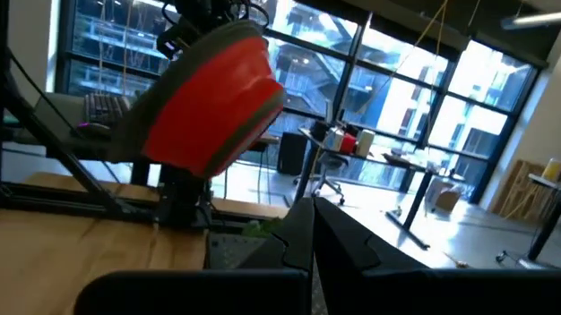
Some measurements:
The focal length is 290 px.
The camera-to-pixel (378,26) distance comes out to 12.5 feet.
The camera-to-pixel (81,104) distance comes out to 3.9 feet.
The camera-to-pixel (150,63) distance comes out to 11.3 feet.
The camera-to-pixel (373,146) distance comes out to 10.0 feet.
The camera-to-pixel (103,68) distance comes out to 11.1 feet.
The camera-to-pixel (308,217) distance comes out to 0.3 feet.
